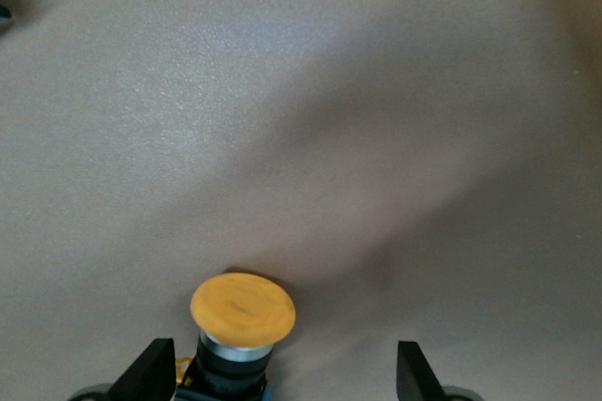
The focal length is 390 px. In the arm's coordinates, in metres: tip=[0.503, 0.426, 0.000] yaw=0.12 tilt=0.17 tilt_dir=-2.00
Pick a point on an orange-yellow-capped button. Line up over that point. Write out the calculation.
Orange-yellow-capped button: pixel (238, 341)
Spot straight below the gripper: (291, 347)
Error right in the picture ≈ -0.013 m
Error up in the picture ≈ 0.024 m
Picture right, in the arm's axes = (cos(yaw), sin(yaw)) = (cos(0.12), sin(0.12)) = (0.993, 0.120)
Picture up, in the arm's axes = (-sin(yaw), cos(yaw)) = (-0.120, 0.993)
Move = error right × picture right + error up × picture up = -0.013 × (0.993, 0.120) + 0.024 × (-0.120, 0.993) = (-0.016, 0.022) m
New position = tip + move = (0.503, 0.426) + (-0.016, 0.022) = (0.487, 0.448) m
Length of the move = √((-0.016)² + 0.022²) = 0.027 m
Lined up to begin with (within 0.02 m)? 0.027 ≥ 0.02, so no
